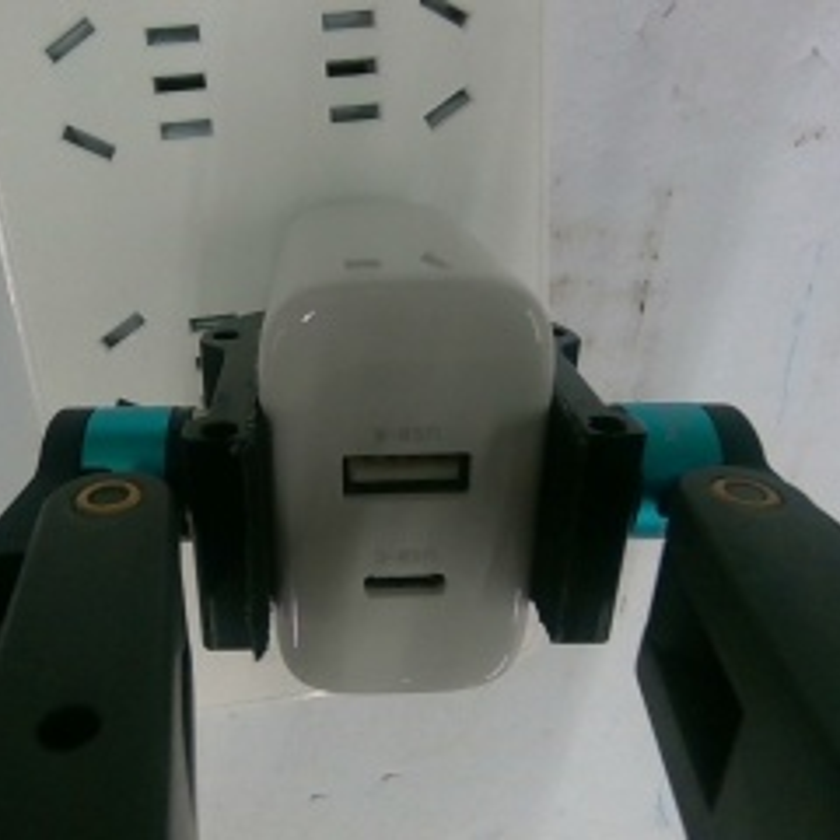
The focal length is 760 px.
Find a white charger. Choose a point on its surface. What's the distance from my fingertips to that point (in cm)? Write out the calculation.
Where the fingertips would meet: pixel (381, 463), depth ~ 11.2 cm
White charger: pixel (407, 337), depth ~ 7.0 cm
Forward = object depth - fingertip depth = 7.0 - 11.2 = -4.2 cm
Right of the fingertips ~ -0.1 cm
Down from the fingertips ~ -1.4 cm
Total distance = sqrt(forward**2 + right**2 + down**2) = sqrt((-4.2)**2 + (-0.1)**2 + (-1.4)**2) = 4.4 cm
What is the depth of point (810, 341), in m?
0.170
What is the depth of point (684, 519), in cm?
6.8
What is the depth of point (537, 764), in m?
0.203
